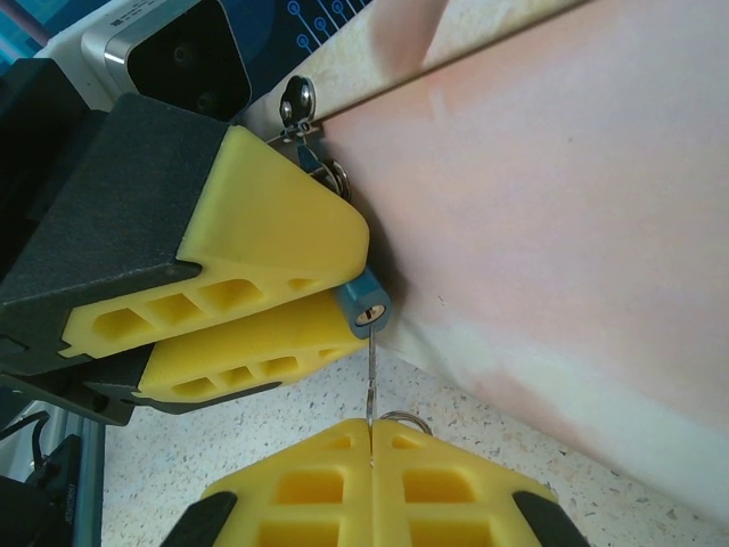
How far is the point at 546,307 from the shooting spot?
7.4 centimetres

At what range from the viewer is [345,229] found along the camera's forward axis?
0.100 m

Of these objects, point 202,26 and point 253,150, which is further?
point 202,26

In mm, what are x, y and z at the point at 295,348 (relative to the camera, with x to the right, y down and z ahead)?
(-18, 18, 114)

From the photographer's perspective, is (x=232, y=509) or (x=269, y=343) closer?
(x=232, y=509)

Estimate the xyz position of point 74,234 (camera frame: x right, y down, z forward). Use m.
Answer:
(-0.054, -0.008, 0.082)

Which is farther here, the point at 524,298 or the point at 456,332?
the point at 456,332

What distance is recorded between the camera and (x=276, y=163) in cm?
9.5

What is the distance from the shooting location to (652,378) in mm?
62

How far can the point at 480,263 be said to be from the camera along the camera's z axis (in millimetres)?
83

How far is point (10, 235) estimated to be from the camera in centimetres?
9.6

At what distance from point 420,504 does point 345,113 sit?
0.257 feet

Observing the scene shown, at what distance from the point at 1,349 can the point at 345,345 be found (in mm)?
73

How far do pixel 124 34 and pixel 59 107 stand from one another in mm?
38

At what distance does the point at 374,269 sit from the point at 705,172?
0.278 ft

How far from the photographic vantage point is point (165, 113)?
9.9 centimetres

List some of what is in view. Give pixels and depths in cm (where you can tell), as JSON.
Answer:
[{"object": "padlock", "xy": [365, 305], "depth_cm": 10.3}, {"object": "small key ring", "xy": [406, 418]}, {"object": "pink tin", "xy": [570, 205], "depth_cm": 6.0}]

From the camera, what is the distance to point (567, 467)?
0.587 feet
